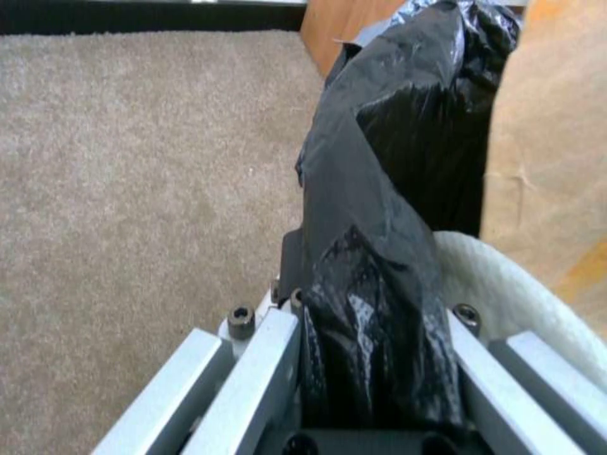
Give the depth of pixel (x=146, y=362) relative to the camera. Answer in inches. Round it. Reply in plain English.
In this image, the depth of pixel (x=146, y=362) is roughly 15 in.
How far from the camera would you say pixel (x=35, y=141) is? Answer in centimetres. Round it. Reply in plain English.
The estimated depth of pixel (x=35, y=141) from the camera is 43 cm.
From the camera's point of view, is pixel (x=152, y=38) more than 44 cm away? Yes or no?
yes
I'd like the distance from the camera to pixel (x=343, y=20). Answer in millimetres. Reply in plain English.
In this image, the depth of pixel (x=343, y=20) is roughly 676 mm.
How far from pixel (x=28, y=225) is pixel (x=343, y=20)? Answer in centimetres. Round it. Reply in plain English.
The vector from pixel (x=343, y=20) to pixel (x=28, y=225) has a length of 63 cm.
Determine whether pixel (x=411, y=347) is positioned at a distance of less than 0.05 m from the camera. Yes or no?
no
